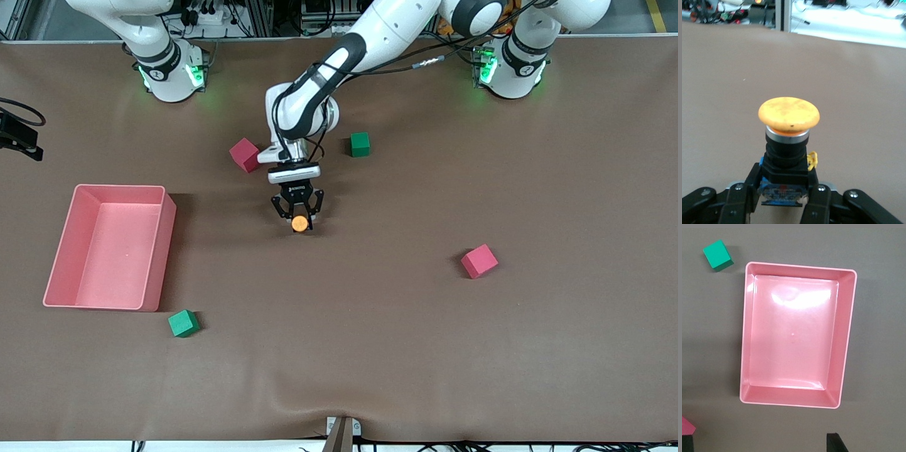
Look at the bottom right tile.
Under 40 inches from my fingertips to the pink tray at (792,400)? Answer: yep
